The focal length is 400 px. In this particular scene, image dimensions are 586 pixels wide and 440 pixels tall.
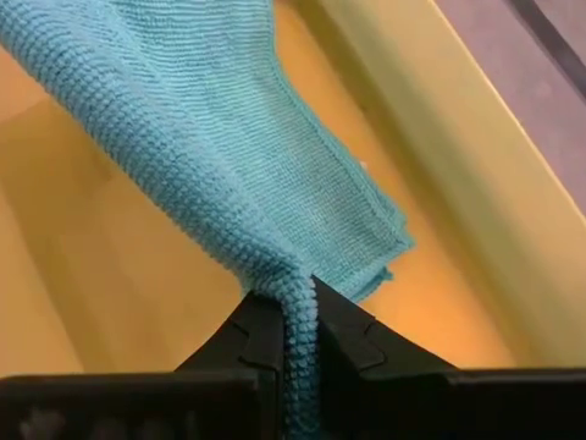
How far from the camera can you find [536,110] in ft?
2.469

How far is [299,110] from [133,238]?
9.6cm

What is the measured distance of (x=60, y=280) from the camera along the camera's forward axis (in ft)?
0.539

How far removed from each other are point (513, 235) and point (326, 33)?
0.419 feet

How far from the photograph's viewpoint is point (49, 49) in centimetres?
8.3

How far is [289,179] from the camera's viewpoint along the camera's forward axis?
17.7cm

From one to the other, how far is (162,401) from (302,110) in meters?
0.167

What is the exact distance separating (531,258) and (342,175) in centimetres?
8.7

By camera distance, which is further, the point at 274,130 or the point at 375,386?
the point at 274,130

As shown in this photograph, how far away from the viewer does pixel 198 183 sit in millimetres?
87

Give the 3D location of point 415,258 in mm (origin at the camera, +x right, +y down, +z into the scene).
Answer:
(56, 18, 190)

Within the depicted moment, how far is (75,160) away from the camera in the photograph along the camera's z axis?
0.176 meters

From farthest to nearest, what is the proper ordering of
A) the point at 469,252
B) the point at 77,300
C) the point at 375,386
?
the point at 469,252
the point at 77,300
the point at 375,386

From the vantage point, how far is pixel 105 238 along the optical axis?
171 mm

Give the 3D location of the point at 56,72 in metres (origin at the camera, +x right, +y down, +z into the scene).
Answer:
(-0.052, -0.033, 0.083)

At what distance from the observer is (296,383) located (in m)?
0.079

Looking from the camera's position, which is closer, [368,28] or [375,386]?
[375,386]

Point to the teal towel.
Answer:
(236,159)
